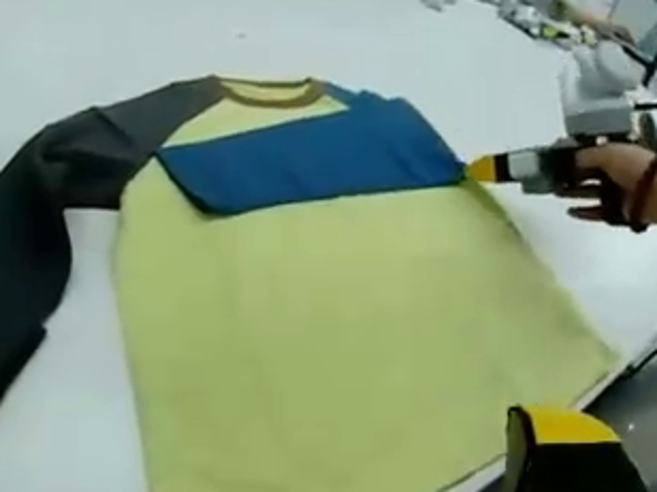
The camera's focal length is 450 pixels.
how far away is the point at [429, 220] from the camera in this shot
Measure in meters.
About 0.395 meters.
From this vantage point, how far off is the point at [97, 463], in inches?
About 7.3 inches.
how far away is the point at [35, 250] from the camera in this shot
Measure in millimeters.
About 246 millimeters.
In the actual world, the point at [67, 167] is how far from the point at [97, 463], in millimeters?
About 222 millimeters.
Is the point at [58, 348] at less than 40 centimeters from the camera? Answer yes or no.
Yes.
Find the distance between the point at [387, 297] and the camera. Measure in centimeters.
About 31.8 centimeters.
